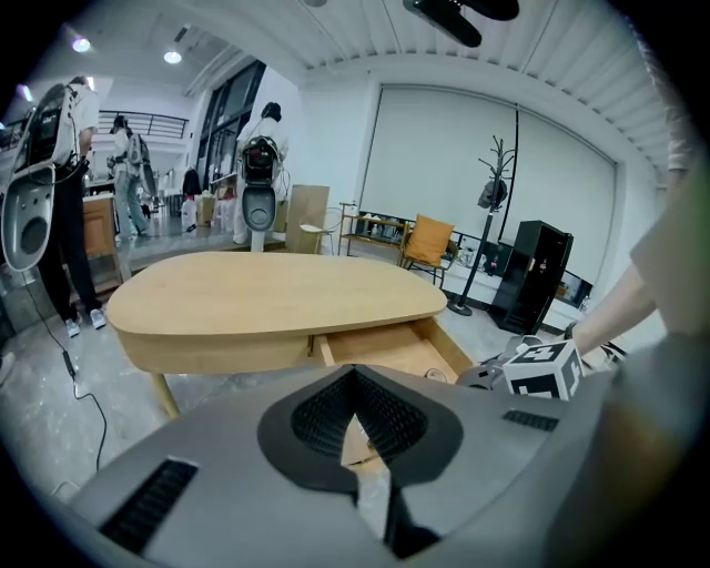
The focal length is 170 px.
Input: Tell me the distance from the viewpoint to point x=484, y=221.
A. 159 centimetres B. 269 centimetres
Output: A
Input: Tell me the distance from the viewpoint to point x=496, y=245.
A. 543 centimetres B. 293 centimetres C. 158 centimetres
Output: C
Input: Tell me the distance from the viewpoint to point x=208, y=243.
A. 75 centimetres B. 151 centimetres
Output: B
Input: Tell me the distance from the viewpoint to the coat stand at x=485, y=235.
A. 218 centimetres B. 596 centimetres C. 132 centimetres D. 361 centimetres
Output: C
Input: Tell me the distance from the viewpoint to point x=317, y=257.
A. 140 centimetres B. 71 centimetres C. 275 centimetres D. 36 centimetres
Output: B
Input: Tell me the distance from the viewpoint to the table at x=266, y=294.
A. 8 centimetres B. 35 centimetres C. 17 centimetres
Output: B
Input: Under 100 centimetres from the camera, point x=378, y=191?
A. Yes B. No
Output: B
